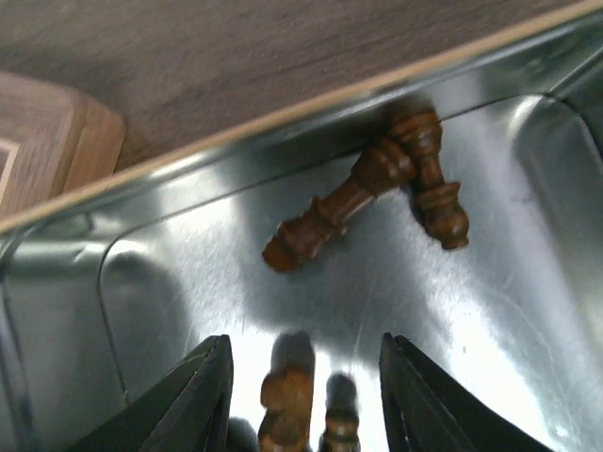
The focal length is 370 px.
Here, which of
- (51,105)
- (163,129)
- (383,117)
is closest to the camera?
(383,117)

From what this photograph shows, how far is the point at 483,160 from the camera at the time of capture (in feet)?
0.41

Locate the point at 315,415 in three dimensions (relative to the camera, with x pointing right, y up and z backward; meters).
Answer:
(0.005, -0.067, -0.129)

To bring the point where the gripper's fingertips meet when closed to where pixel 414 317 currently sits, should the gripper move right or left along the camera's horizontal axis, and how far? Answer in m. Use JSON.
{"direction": "right", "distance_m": 0.038}

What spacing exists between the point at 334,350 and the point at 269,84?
0.333 ft

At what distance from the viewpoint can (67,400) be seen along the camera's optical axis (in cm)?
10.9

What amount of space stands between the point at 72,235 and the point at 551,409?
0.16 meters

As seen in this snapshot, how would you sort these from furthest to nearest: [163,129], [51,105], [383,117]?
[163,129] → [51,105] → [383,117]

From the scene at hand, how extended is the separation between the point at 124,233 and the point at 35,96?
56 mm

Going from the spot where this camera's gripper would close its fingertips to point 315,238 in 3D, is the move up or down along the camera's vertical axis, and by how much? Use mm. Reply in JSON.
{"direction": "up", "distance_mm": 30}

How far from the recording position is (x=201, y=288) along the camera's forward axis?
0.453ft

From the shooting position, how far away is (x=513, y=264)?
0.403 feet

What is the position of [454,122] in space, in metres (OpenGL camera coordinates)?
(0.054, 0.036, -0.127)

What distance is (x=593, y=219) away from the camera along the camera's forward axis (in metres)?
0.12

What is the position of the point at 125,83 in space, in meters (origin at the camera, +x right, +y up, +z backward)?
(-0.071, 0.058, -0.149)

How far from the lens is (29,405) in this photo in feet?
0.32

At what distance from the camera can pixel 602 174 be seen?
0.12m

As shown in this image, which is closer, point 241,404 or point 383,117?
point 383,117

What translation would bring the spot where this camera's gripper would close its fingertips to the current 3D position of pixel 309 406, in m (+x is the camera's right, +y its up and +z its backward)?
(0.002, -0.023, -0.022)

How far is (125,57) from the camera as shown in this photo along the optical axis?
0.491 feet

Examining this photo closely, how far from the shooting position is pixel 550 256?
0.398 feet

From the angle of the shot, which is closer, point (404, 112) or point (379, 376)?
point (404, 112)

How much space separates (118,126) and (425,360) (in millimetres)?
135

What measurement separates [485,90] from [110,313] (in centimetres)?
15.1

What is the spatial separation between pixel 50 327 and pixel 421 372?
0.352ft

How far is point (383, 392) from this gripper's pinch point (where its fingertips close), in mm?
24

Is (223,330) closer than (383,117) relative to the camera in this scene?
No
